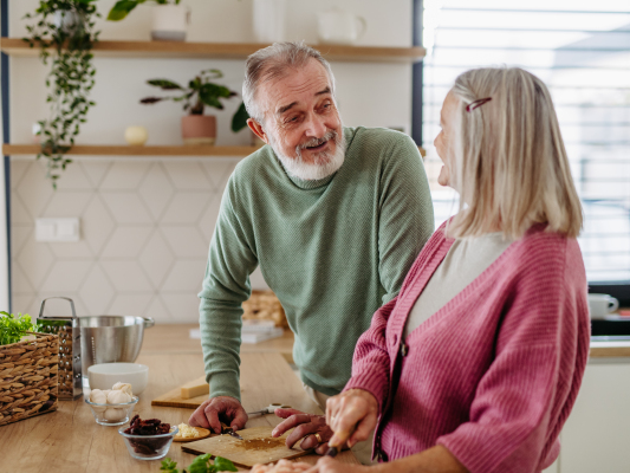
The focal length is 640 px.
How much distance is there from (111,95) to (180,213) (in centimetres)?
57

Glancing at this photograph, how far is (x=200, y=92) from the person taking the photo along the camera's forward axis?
8.43ft

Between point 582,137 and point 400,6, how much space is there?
1048 mm

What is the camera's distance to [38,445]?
120 cm

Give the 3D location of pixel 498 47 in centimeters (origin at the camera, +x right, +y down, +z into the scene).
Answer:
(84, -86, 295)

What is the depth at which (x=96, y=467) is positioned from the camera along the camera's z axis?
1.10 meters

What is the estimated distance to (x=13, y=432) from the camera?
1274mm

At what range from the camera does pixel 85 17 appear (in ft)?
8.07

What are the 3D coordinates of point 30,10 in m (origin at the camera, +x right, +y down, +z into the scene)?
(-1.16, -0.92, 2.59)

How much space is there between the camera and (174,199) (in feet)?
9.05

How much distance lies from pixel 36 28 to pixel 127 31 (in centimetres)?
35

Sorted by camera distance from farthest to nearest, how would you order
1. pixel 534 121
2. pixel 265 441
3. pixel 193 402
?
pixel 193 402 > pixel 265 441 > pixel 534 121

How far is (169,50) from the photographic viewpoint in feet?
8.23

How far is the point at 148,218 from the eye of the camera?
2.74 meters

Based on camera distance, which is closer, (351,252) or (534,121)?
(534,121)

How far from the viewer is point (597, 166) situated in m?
3.02

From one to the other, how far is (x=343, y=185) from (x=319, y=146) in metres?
0.12

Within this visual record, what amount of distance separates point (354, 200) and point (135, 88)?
4.97ft

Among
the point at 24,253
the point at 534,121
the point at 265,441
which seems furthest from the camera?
the point at 24,253

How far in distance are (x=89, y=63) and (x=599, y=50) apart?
2.29 m

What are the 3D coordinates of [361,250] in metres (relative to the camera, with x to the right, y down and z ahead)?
(0.11, 0.03, 1.53)

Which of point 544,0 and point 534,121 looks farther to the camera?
point 544,0

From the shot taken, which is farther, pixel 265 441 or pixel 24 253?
pixel 24 253
